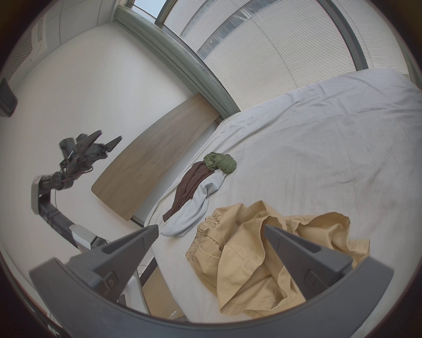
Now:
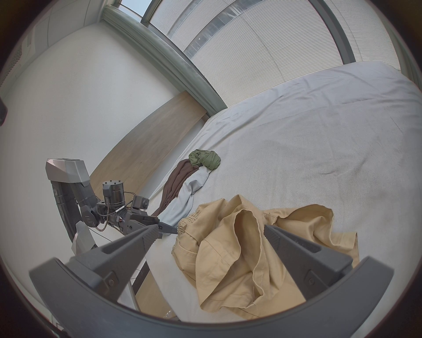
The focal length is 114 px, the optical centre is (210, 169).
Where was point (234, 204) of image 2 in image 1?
[255, 210]
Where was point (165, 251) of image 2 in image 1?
[177, 254]
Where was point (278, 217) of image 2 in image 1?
[300, 224]
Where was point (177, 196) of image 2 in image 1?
[191, 198]
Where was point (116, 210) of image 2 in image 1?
moved
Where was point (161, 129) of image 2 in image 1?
[175, 130]
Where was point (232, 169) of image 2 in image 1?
[249, 174]
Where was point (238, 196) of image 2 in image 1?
[261, 202]
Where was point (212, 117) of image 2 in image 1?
[226, 120]
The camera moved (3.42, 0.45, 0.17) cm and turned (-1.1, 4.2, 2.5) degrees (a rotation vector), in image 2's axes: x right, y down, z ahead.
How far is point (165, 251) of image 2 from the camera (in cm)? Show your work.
Match in image 1: (177, 254)
Lens distortion: too large to triangulate
Estimated depth ≈ 35.2 cm
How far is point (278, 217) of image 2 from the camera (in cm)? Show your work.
Match in image 1: (300, 224)
Lens distortion: too large to triangulate
Estimated depth ≈ 17.7 cm
